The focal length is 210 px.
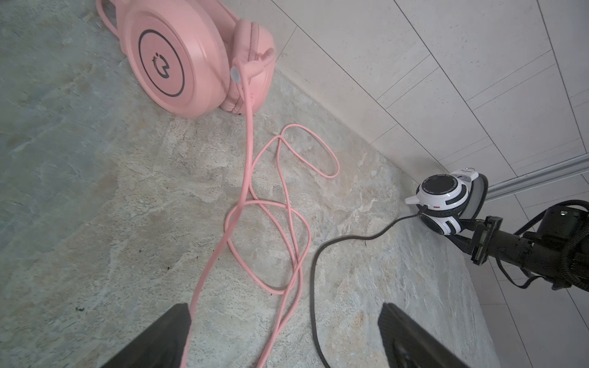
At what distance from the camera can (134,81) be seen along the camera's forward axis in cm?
23.2

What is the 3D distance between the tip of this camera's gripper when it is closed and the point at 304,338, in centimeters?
17.8

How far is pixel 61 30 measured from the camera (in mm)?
207

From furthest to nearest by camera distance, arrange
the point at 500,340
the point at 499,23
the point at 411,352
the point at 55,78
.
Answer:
the point at 500,340
the point at 499,23
the point at 55,78
the point at 411,352

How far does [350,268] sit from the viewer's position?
0.326 metres

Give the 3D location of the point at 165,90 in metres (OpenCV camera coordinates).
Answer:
(-0.123, -0.101, 0.212)

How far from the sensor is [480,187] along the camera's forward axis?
0.446m

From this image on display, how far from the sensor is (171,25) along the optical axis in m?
0.169

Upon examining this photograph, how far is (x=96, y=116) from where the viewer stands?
196 millimetres

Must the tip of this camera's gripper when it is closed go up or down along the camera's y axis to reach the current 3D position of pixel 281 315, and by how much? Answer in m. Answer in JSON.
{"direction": "down", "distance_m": 0.070}

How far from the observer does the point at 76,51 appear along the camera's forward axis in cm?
20.8

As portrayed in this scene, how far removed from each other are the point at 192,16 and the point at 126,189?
15.4cm

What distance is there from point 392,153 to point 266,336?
23.29 inches

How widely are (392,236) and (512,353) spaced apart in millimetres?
516

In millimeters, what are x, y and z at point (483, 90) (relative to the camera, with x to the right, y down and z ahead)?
(434, -216, 450)

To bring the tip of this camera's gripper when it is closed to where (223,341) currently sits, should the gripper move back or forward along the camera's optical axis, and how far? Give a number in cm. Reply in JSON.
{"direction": "forward", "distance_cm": 9.5}

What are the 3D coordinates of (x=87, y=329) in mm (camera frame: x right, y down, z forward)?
(-138, 87, 144)

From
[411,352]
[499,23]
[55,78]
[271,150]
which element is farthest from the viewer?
[499,23]

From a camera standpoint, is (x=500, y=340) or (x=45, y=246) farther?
(x=500, y=340)

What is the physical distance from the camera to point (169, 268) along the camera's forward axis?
185mm

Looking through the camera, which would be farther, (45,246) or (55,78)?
(55,78)

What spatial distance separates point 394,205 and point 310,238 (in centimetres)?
31.2

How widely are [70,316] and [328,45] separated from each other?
0.501 meters

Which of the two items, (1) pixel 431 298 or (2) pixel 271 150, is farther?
(1) pixel 431 298

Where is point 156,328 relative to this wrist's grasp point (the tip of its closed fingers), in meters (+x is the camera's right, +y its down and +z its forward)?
(-0.048, -0.004, -0.016)

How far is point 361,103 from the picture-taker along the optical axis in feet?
1.641

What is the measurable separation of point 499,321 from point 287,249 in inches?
29.68
